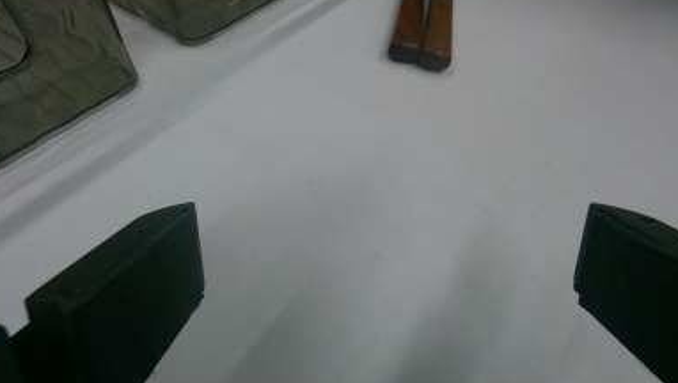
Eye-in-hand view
The range from the camera to the spot at pixel column 304, row 116 is 17.9 cm.
The distance from the camera to the spot at pixel column 393, row 50 is 20.1 cm.
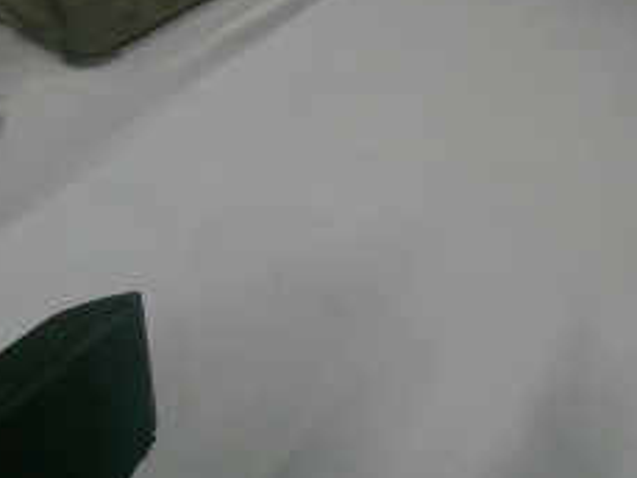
The range from the camera to the spot at pixel column 568, row 382 is 14.0 cm.
The distance from the camera to the spot at pixel column 605, row 315 is 15.3 cm.
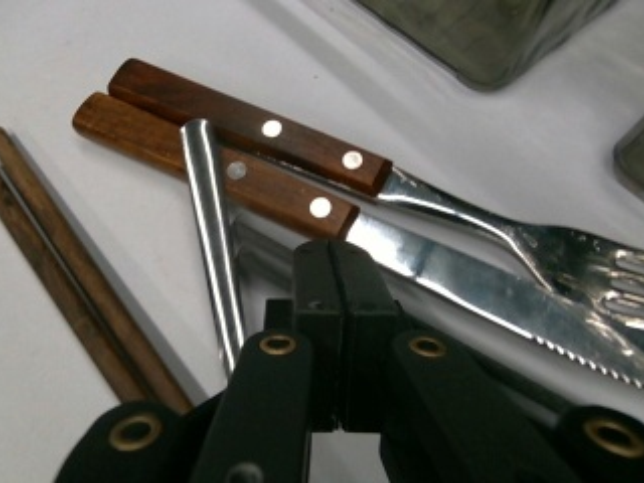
The range from the camera to the spot at pixel column 310, row 168 is 12.8 cm.
The distance from the camera to the spot at pixel column 484, row 103 is 14.7 cm.
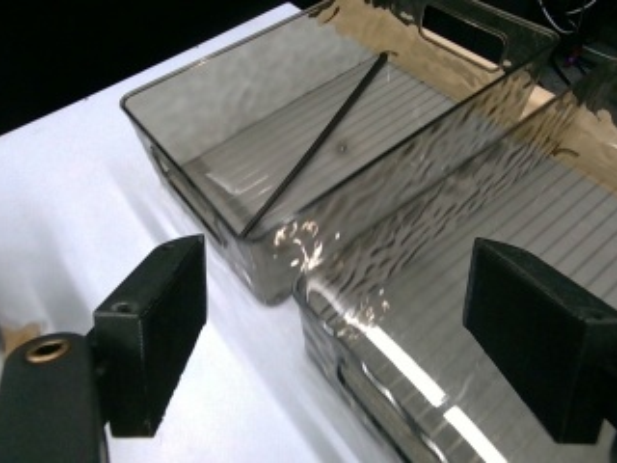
The range from the camera to the spot at pixel column 434, row 64 is 37.2 cm.
The distance from the camera to the spot at pixel column 504, row 390 is 22.7 cm.
